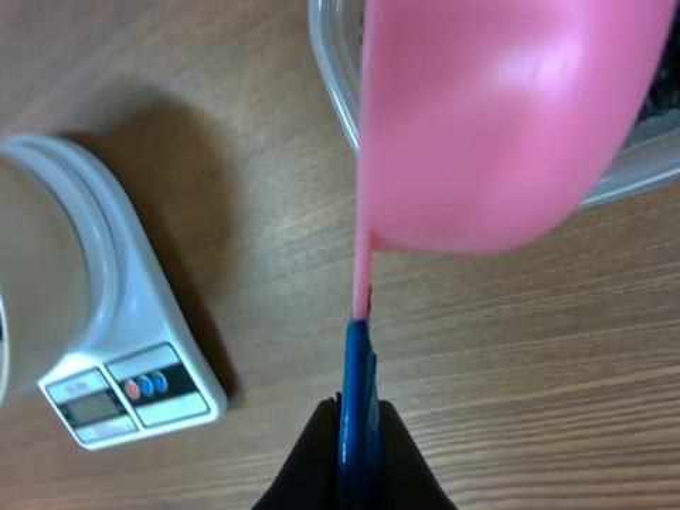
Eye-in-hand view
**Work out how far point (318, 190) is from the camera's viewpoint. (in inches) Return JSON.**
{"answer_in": 9.9}

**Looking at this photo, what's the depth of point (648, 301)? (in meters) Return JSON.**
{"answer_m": 0.203}

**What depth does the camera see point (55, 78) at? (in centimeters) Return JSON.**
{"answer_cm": 30.4}

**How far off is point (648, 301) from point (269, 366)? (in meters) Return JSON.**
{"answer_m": 0.212}

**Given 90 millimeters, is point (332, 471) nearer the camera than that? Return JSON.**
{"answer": true}

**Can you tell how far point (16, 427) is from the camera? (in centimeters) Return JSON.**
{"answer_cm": 41.9}

